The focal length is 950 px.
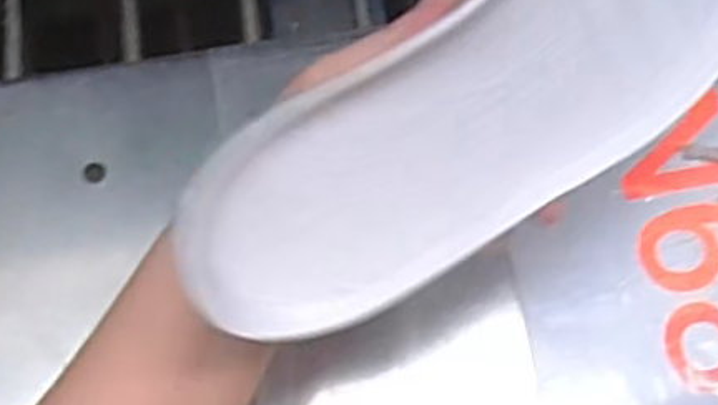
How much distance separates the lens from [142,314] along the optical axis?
358 millimetres

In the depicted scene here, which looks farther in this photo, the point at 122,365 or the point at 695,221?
the point at 695,221

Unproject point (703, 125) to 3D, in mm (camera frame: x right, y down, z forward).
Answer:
(175, -39, 467)

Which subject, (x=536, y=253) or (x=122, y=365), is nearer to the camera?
(x=122, y=365)

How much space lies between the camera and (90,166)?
49.1 cm

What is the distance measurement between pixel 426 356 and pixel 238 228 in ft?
0.564

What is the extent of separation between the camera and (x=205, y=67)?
1.660 ft

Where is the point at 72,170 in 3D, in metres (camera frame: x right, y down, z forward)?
(-0.137, -0.016, 0.490)

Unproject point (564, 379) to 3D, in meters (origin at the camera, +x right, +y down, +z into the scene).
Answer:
(0.096, 0.083, 0.440)

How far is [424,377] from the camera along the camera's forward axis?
44.9cm

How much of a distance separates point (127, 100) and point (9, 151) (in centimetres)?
6.0

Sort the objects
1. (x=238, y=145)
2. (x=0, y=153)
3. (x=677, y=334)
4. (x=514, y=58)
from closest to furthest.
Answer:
(x=238, y=145) → (x=514, y=58) → (x=677, y=334) → (x=0, y=153)

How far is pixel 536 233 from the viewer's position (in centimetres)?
45.5

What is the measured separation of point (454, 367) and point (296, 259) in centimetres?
15.5

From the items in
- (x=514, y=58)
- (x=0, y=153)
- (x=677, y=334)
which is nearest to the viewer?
(x=514, y=58)

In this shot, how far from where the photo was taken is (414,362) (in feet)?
1.480

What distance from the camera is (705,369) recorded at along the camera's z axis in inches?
17.02

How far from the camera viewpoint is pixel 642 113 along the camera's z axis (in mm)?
358

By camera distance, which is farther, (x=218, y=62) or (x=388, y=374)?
(x=218, y=62)

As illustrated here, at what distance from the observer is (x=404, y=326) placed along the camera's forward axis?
456mm

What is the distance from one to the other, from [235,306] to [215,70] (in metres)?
0.224

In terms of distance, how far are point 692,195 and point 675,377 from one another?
9.0 cm

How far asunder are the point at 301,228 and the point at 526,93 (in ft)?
0.309
